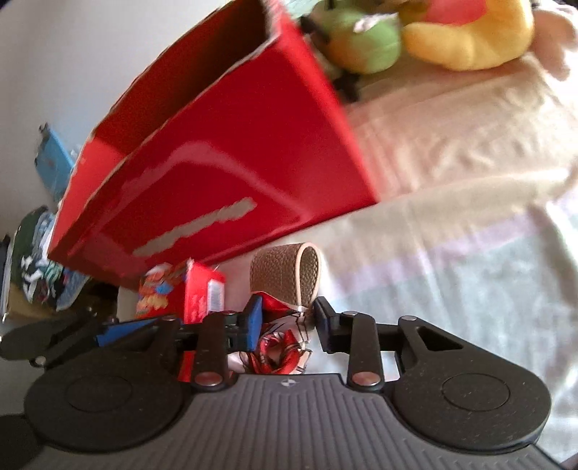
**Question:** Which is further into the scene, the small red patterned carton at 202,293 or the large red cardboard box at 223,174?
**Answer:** Farther: the small red patterned carton

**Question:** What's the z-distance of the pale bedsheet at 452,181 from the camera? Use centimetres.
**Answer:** Looks like 15.3 centimetres.

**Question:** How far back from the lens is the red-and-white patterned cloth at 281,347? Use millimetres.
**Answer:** Roughly 122 millimetres from the viewpoint.

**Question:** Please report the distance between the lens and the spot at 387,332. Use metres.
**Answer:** Roughly 0.085 metres.

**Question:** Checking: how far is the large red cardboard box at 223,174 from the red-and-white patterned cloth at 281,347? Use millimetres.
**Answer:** Around 91 millimetres.

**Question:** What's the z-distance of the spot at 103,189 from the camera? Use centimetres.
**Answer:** 12.5 centimetres from the camera.

